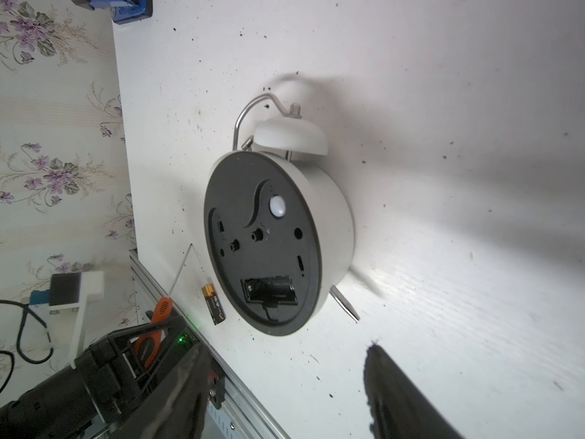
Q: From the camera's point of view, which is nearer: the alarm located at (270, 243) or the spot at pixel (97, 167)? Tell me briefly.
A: The alarm located at (270, 243) is nearer.
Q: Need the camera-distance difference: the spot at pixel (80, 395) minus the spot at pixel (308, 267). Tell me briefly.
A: It's 90 millimeters farther away.
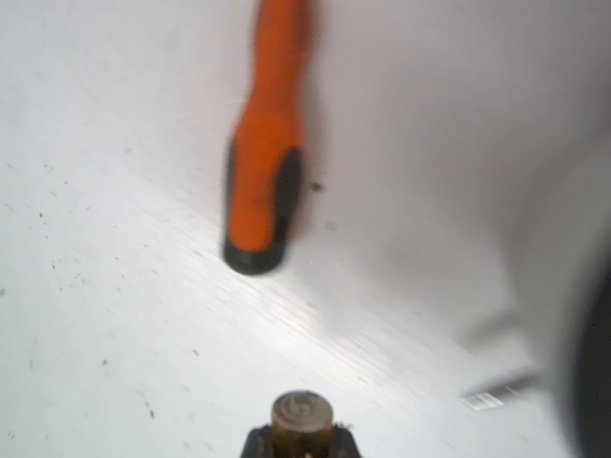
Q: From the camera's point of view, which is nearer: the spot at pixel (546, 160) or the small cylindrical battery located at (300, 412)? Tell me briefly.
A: The small cylindrical battery located at (300, 412) is nearer.
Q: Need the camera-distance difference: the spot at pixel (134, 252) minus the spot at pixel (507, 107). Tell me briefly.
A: It's 24 millimeters farther away.
